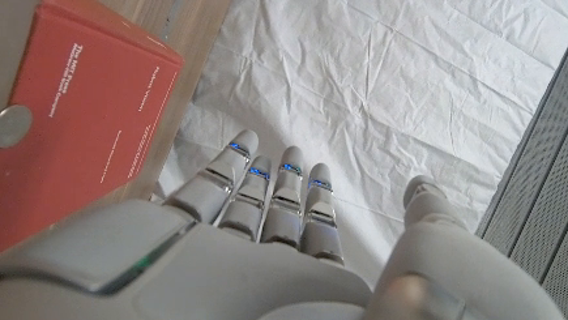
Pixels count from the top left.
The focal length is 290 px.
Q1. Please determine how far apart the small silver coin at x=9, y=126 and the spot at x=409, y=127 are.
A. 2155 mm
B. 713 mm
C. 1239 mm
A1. B. 713 mm

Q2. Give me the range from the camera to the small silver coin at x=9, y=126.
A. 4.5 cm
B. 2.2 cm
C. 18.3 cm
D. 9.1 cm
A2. C. 18.3 cm

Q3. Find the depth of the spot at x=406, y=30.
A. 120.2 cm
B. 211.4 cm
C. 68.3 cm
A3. C. 68.3 cm

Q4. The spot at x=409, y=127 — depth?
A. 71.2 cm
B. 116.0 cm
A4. A. 71.2 cm

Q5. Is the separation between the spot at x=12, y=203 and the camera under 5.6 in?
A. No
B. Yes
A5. A. No

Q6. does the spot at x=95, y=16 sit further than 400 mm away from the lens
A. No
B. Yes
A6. A. No

